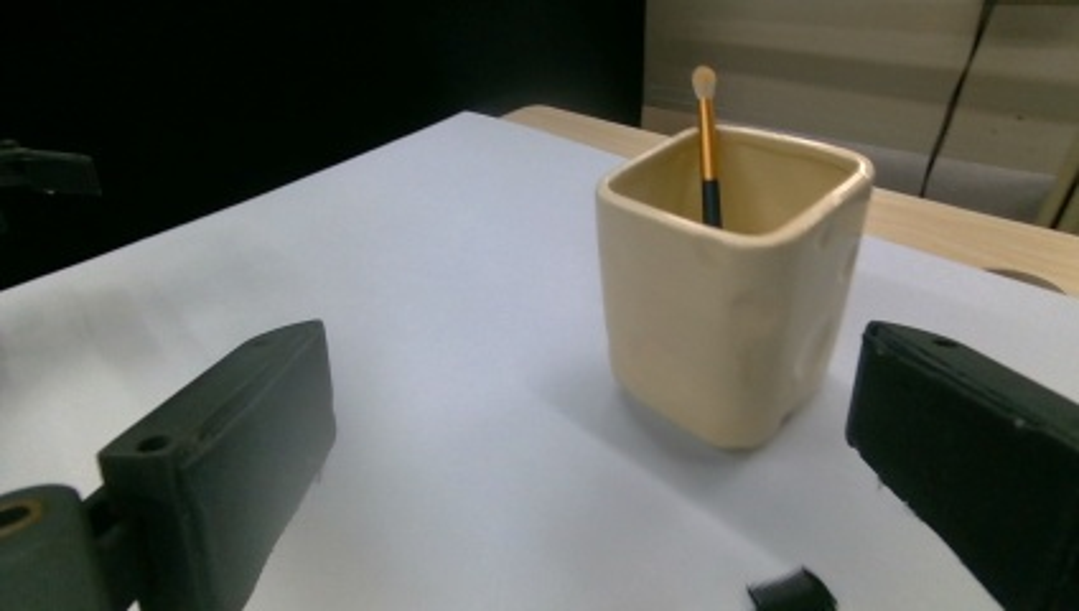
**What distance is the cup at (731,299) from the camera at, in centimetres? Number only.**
18.5

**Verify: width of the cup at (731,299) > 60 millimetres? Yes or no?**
Yes.

